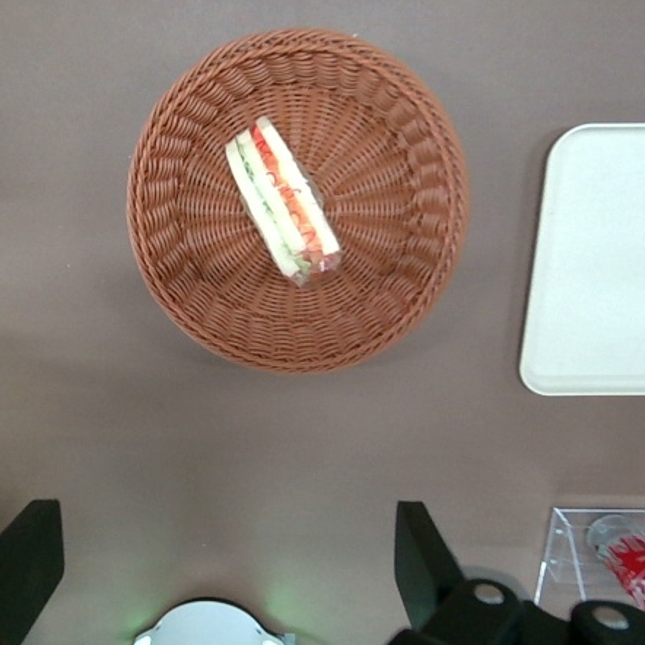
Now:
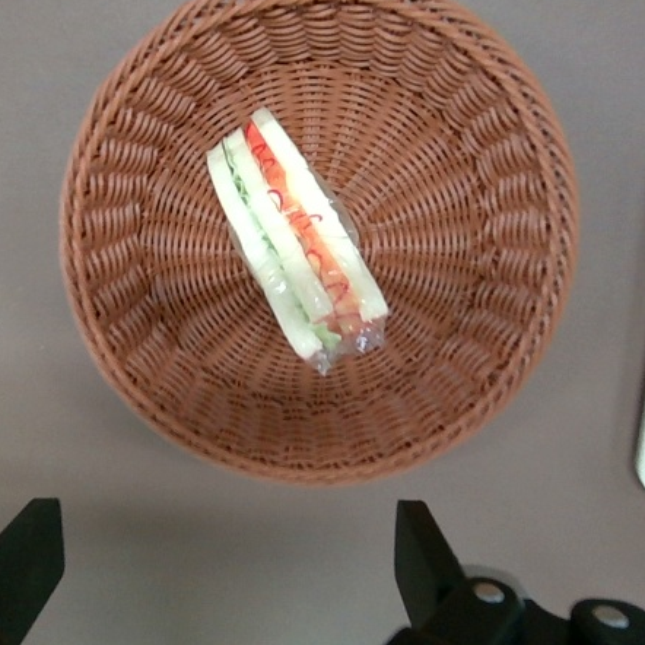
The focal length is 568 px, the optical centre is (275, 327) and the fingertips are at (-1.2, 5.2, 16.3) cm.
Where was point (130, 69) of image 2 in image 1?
[178, 90]
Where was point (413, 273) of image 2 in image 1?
[364, 230]
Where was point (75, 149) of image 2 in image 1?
[139, 142]
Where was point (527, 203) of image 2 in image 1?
[437, 183]
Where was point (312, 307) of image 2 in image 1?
[293, 246]
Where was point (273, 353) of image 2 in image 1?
[268, 284]
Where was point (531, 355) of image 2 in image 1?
[439, 285]
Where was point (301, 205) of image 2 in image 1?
[287, 182]
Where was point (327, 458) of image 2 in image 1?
[304, 355]
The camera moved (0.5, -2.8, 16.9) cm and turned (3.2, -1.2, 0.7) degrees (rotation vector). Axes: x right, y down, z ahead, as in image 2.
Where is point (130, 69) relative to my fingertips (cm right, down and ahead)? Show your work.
Match in image 1: (178, 90)
Lens distortion: small
Without the rotation = (178, 90) rotated by (-3.2, 1.2, -0.7) degrees = (190, 128)
Disparity in x = 190 − 130 = 60 px
Pixels from centre = 190 − 275 = -85 px
Depth = (focal length × move right − pixels from centre × move ahead) ÷ disparity = (568 × 0.5 − (-85) × 16.9) ÷ 60 = (284 − (-1436.5)) ÷ 60 = 1720.5 ÷ 60 = 28.7 cm
Right of the camera = (x − centre x) × depth ÷ focal length = (130 − 275) × 28.7 ÷ 568 = -7.3 cm
Down from the camera = (y − centre y) × depth ÷ focal length = (69 − 327) × 28.7 ÷ 568 = -13.0 cm
Offset = (right, down, depth) − fingertips = (-7.3, -13.0, 28.7) − (-1.2, 5.2, 16.3) = (-6.1, -18.2, 12.4) cm
Between the fingers? no
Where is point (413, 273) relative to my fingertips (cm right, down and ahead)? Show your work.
Match in image 1: (364, 230)
Lens distortion: small
Without the rotation = (364, 230) rotated by (-3.2, 1.2, -0.7) degrees = (374, 261)
Disparity in x = 374 − 413 = -39 px
Pixels from centre = 374 − 275 = 99 px
Depth = (focal length × move right − pixels from centre × move ahead) ÷ disparity = (568 × 0.5 − 99 × 16.9) ÷ (-39) = (284 − 1673.1) ÷ (-39) = -1389.1 ÷ (-39) = 35.6 cm
Right of the camera = (x − centre x) × depth ÷ focal length = (413 − 275) × 35.6 ÷ 568 = 8.6 cm
Down from the camera = (y − centre y) × depth ÷ focal length = (273 − 327) × 35.6 ÷ 568 = -3.4 cm
Offset = (right, down, depth) − fingertips = (8.6, -3.4, 35.6) − (-1.2, 5.2, 16.3) = (9.8, -8.6, 19.3) cm
Between the fingers? no
